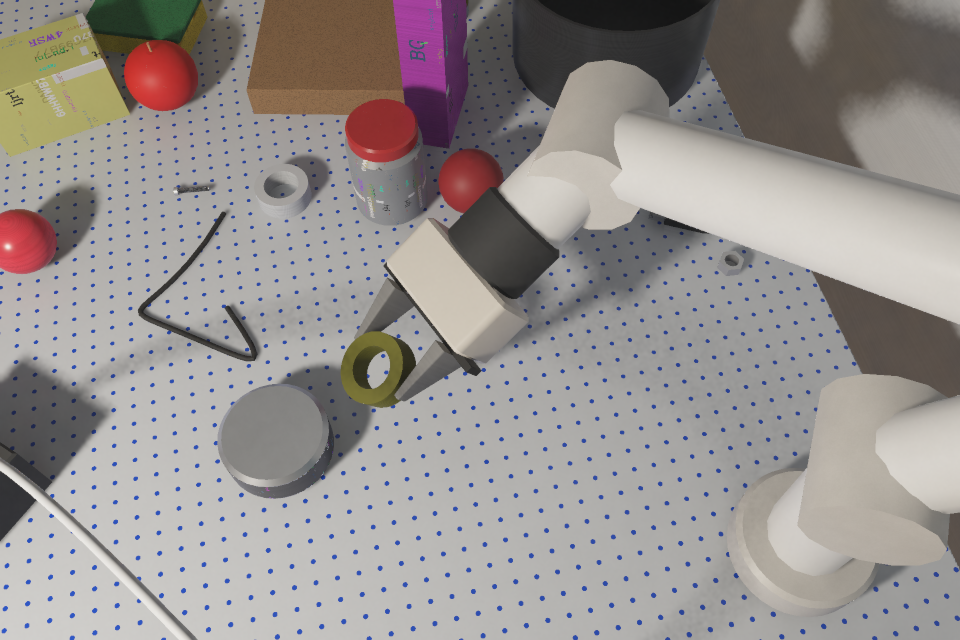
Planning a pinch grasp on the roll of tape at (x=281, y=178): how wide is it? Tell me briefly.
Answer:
The true width of the roll of tape at (x=281, y=178) is 4.9 cm.
